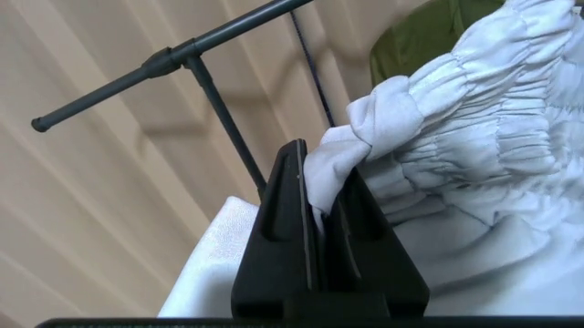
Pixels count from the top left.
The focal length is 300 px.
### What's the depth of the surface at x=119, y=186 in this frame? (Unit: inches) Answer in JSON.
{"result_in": 32.5}

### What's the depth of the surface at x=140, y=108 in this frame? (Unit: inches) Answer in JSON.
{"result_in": 26.2}

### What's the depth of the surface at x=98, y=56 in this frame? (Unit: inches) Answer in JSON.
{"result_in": 23.9}

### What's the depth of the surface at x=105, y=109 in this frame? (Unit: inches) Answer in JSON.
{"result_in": 28.0}

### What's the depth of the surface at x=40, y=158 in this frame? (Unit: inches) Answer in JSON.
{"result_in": 30.7}

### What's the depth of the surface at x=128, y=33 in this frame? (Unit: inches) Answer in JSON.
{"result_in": 24.6}

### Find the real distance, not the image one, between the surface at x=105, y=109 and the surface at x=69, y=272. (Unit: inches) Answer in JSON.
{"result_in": 25.4}

